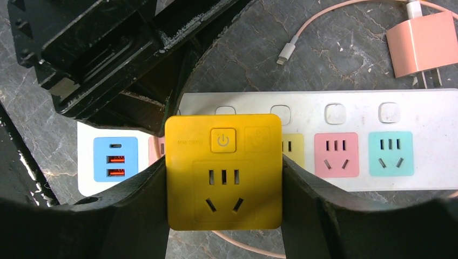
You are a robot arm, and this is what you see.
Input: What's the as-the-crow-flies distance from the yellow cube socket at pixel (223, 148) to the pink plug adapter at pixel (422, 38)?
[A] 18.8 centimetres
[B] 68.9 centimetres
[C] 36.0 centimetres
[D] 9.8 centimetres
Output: A
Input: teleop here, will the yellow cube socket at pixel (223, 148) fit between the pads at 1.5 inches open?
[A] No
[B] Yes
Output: A
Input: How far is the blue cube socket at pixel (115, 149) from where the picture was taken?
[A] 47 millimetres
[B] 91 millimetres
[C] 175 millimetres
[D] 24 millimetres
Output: C
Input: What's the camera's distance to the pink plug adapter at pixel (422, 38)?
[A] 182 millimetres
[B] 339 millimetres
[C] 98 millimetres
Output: A
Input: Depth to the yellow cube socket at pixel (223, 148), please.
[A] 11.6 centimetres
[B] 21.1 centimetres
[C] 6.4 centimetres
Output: A
